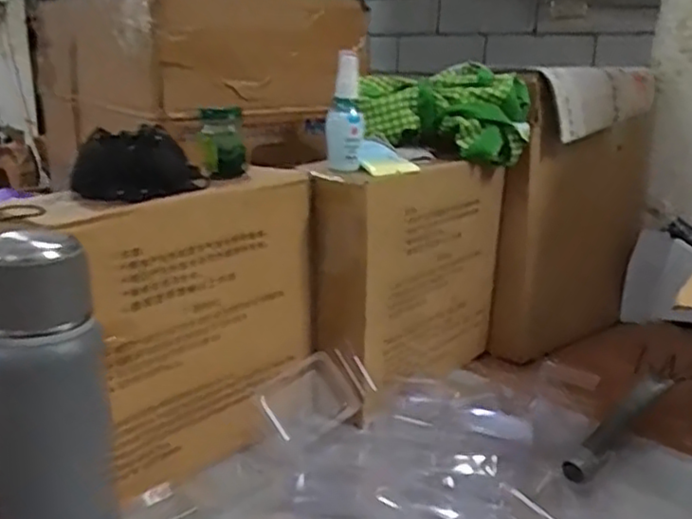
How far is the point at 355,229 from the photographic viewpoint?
2.327 ft

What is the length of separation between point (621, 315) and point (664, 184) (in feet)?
0.731

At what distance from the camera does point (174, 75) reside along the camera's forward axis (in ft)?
2.834

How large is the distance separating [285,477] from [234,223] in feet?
0.811

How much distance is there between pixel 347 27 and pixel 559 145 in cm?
32.9

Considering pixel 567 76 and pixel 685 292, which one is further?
pixel 567 76

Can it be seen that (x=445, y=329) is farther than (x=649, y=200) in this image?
No

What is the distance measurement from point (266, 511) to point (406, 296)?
0.273m

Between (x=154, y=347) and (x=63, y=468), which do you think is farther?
(x=154, y=347)

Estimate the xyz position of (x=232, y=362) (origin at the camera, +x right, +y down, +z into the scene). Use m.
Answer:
(-0.111, 0.100, 0.675)

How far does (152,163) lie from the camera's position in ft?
1.955

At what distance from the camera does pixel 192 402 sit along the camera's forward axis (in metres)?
0.648

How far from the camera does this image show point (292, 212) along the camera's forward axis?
702mm

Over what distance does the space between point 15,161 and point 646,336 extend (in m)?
2.433

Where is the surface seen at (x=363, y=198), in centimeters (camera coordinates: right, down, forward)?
(1.8, -6.2, 70.0)

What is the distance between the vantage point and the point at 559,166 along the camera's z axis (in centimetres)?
88.2

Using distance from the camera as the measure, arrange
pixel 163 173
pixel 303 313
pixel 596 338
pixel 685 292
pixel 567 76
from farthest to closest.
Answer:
pixel 596 338, pixel 567 76, pixel 303 313, pixel 163 173, pixel 685 292

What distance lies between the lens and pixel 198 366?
0.641m

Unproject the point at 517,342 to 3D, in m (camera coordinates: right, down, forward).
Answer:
(0.227, 0.110, 0.917)

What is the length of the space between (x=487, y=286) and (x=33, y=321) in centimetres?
62.7

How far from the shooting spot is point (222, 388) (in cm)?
66.9

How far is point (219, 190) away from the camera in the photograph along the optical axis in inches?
25.10

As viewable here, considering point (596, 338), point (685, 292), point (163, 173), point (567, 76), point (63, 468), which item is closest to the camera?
point (63, 468)
